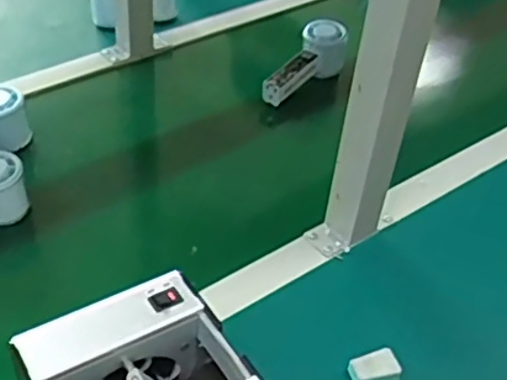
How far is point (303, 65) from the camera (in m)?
0.916
